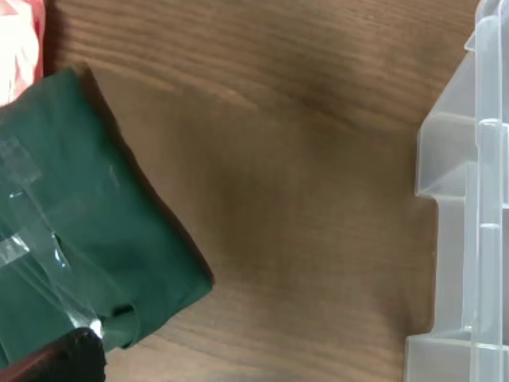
### How far in front of the tool tip does the green cloth at (31, 179) sit along the approach axis, ignoring sideways offset?
0.160 m.

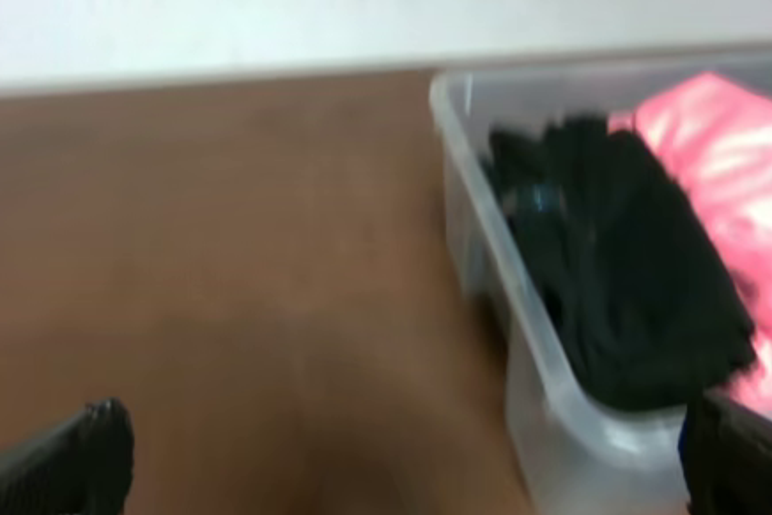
### How far in front of the tool tip does the black garment at (650, 319) sit along the approach axis, ignoring sideways offset?
0.151 m.

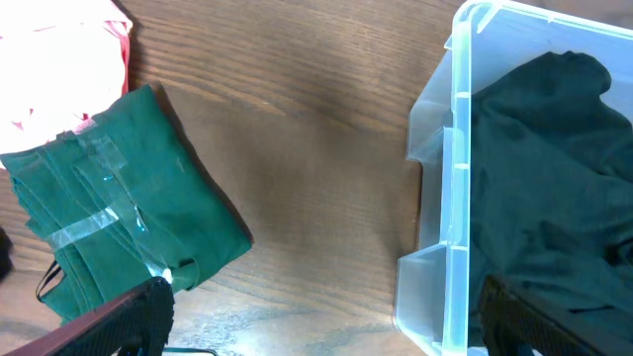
### How far in front of the tool tip does the green cloth at (117, 167) sit along the approach axis, ignoring sideways offset?
0.159 m.

